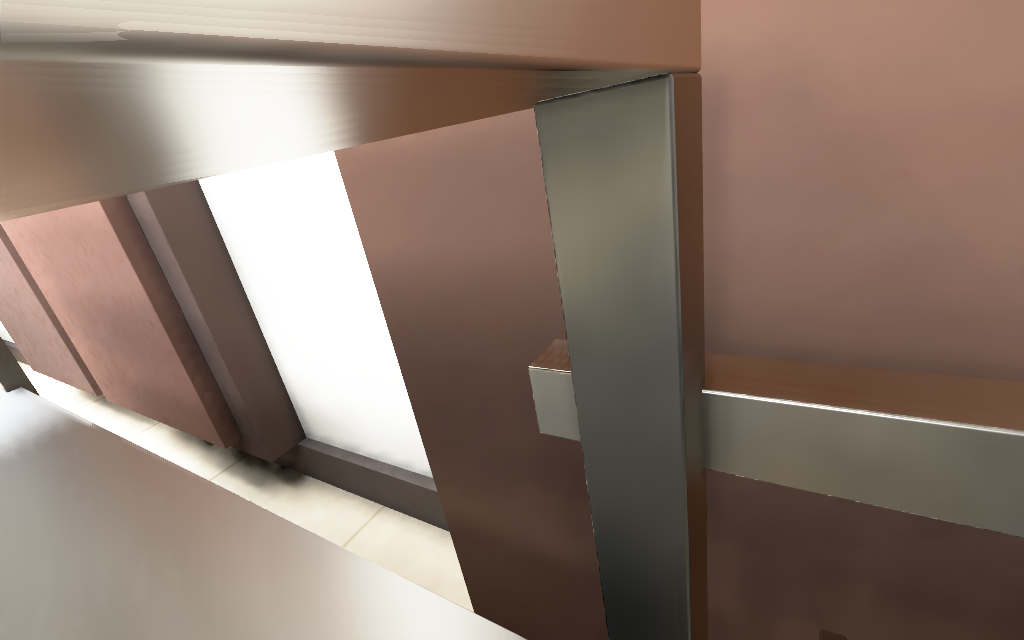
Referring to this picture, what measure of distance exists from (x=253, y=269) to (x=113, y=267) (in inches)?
12.67

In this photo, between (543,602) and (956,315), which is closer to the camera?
(956,315)

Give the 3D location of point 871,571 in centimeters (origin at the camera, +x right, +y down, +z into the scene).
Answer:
(26.6, 18.6, 33.5)

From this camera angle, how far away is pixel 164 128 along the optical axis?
6.1 centimetres

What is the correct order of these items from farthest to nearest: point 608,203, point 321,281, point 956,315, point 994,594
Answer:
point 321,281 → point 994,594 → point 956,315 → point 608,203

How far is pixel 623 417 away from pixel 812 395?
0.282 feet

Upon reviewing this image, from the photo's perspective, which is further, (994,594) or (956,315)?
(994,594)

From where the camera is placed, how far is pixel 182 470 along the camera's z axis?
0.722m

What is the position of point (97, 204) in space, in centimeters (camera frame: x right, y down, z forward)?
(-86.1, -24.0, 94.1)

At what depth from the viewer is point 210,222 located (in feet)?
3.377

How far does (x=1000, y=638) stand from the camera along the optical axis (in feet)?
1.011

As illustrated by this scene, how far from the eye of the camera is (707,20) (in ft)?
0.820

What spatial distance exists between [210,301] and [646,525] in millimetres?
1122

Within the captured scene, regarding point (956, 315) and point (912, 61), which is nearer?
point (912, 61)

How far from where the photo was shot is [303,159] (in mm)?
803

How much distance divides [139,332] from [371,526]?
757 millimetres

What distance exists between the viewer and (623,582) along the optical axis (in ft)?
0.823

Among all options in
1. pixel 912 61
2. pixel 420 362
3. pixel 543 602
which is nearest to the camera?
pixel 912 61

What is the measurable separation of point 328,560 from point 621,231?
0.516 meters

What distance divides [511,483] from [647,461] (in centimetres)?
33.2

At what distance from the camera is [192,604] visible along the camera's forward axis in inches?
19.08

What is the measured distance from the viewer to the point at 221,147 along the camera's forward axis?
4.26 inches

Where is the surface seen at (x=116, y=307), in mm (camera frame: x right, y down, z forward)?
(-999, -32, 1145)
